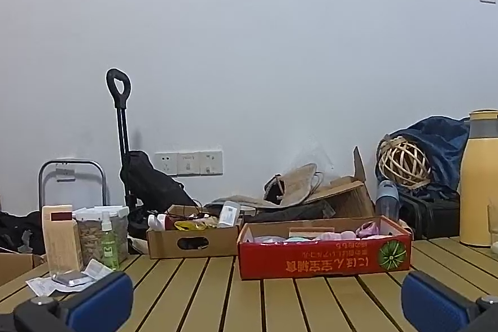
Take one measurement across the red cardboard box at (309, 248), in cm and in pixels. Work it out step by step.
Physical span ≈ 32.5 cm
Edges: (237, 252), (411, 243)
Apparent span = √((411 - 237)² + (252 - 243)²) = 174 px
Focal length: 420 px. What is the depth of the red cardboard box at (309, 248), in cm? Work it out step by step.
Depth = focal length · physical span / apparent span = 420 · 32.5 / 174 = 78.4 cm
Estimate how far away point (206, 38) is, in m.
1.507
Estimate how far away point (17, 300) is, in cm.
62.8
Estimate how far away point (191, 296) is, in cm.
68.4
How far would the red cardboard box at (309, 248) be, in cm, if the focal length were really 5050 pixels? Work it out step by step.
Depth = focal length · physical span / apparent span = 5050 · 32.5 / 174 = 943.2 cm
